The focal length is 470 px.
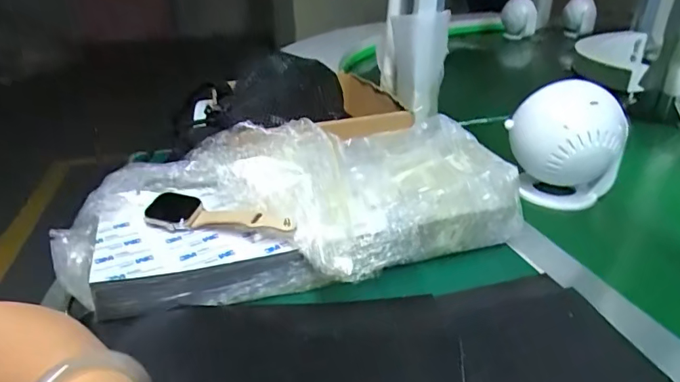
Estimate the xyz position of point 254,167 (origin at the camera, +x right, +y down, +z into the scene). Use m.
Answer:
(-0.075, -0.020, 0.413)

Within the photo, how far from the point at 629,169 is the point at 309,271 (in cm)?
70.6

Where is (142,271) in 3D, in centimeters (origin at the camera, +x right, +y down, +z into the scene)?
(-13.8, 5.6, 33.0)

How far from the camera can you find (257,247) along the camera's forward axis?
365 millimetres

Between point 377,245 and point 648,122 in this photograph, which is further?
point 648,122

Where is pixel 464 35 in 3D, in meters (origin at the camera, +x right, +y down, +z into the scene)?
(0.449, -0.563, 1.699)

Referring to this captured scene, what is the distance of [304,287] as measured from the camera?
0.37 metres

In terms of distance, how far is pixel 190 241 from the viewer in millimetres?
367

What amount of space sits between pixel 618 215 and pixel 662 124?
0.19 m

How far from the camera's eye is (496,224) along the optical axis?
41.0 centimetres

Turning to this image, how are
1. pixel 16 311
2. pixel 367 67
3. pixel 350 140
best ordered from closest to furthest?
1. pixel 16 311
2. pixel 350 140
3. pixel 367 67

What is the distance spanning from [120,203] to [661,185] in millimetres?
843

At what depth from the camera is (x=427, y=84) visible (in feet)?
1.92

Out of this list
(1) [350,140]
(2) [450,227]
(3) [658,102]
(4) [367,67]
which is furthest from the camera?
(4) [367,67]

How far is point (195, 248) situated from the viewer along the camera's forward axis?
361mm

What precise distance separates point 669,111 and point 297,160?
0.66 meters

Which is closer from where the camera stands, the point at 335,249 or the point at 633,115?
the point at 335,249

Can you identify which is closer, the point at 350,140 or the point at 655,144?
the point at 350,140

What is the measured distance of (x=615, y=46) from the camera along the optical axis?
4.082 ft

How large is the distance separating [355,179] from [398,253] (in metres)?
0.10

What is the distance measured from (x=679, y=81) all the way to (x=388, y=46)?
465 mm

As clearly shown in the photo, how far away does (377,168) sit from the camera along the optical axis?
445 millimetres

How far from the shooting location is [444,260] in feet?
1.34
